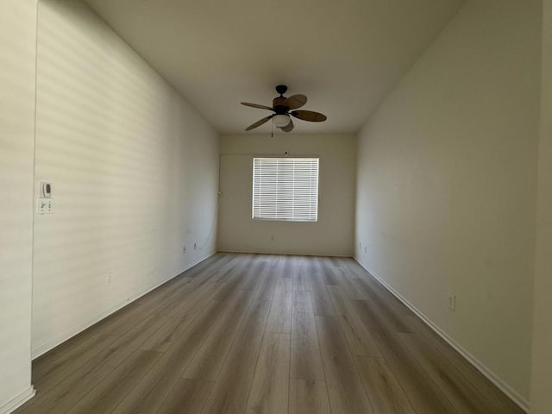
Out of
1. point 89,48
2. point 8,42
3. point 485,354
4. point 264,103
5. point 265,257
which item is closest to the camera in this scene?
point 8,42

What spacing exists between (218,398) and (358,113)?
171 inches

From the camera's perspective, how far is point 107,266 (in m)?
2.31

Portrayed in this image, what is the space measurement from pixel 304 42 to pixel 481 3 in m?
1.37

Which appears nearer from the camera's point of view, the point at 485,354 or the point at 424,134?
the point at 485,354

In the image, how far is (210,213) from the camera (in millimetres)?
5219

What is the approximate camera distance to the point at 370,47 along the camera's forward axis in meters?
2.48

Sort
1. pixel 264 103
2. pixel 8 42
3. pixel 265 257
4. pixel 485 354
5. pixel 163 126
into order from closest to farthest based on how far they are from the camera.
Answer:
1. pixel 8 42
2. pixel 485 354
3. pixel 163 126
4. pixel 264 103
5. pixel 265 257

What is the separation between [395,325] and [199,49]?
3.36m

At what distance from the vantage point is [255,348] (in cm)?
183

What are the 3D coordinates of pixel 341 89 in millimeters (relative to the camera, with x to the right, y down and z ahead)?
(899, -1626, 3381)

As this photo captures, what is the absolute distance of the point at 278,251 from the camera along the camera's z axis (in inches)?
223

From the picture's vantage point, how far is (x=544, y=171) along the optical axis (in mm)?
888

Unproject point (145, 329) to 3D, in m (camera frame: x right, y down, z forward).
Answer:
(-1.11, 1.04, 2.08)

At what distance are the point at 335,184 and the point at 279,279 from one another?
110 inches

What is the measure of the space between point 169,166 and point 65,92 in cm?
156

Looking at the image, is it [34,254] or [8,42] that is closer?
[8,42]

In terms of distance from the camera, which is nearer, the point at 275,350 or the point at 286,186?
the point at 275,350

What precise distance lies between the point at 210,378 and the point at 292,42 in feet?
9.48

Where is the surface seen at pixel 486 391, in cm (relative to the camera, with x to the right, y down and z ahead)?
(124, 109, 145)

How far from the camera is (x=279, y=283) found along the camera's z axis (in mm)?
3447

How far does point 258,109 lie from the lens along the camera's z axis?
416 centimetres

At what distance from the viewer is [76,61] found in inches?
77.1
